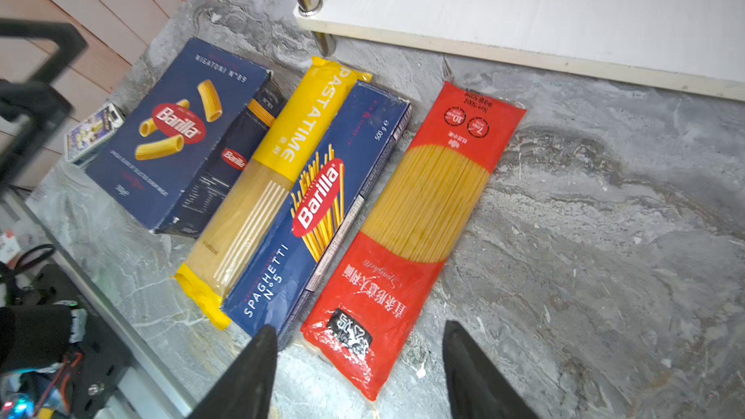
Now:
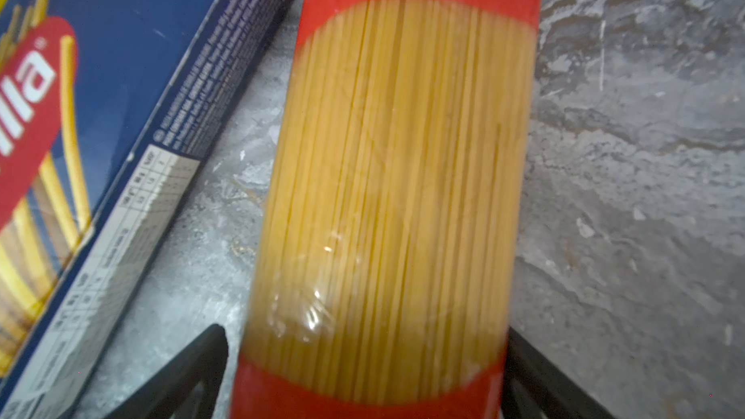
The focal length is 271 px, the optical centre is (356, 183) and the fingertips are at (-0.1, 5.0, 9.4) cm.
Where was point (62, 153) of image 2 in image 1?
[339, 196]
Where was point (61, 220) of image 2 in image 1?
[336, 215]
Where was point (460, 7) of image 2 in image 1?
[464, 155]
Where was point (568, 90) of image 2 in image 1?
[506, 178]
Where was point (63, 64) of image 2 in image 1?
[340, 171]
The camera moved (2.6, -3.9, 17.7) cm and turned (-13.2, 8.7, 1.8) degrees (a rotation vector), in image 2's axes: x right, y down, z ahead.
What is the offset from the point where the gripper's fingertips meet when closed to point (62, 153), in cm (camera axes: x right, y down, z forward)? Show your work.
Match in image 1: (339, 196)
Lens distortion: small
With the camera's turn undone = (339, 196) rotated by (13.2, -8.7, -1.8) degrees = (296, 134)
Parallax in x = 296 - 62 = 234 px
Pixels from centre = 296 - 356 = -60 px
Depth = (focal length * move right - pixels from centre * move ahead) / parallax = (271 * 2.6 - (-60) * 17.7) / 234 = (704.6 - (-1062)) / 234 = 1766.6 / 234 = 7.5 cm
Right of the camera = (x - centre x) * depth / focal length = (62 - 356) * 7.5 / 271 = -8.1 cm
Down from the camera = (y - centre y) * depth / focal length = (153 - 183) * 7.5 / 271 = -0.8 cm
Offset = (right, down, depth) - fingertips = (-8.1, -0.8, 7.5) - (-0.1, 5.0, 9.4) = (-8.0, -5.8, -1.9) cm
Between the fingers? no
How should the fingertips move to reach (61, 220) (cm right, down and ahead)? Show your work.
Match in image 1: (336, 215)
Lens distortion: small
With the camera's turn undone = (336, 215) rotated by (13.2, -8.7, -1.8) degrees = (294, 153)
Parallax in x = 294 - 61 = 233 px
Pixels from centre = 294 - 356 = -62 px
Depth = (focal length * move right - pixels from centre * move ahead) / parallax = (271 * 2.6 - (-62) * 17.7) / 233 = (704.6 - (-1097.4)) / 233 = 1802 / 233 = 7.7 cm
Right of the camera = (x - centre x) * depth / focal length = (61 - 356) * 7.7 / 271 = -8.4 cm
Down from the camera = (y - centre y) * depth / focal length = (220 - 183) * 7.7 / 271 = 1.1 cm
Offset = (right, down, depth) - fingertips = (-8.4, 1.1, 7.7) - (-0.1, 5.0, 9.4) = (-8.3, -3.9, -1.7) cm
Between the fingers? no
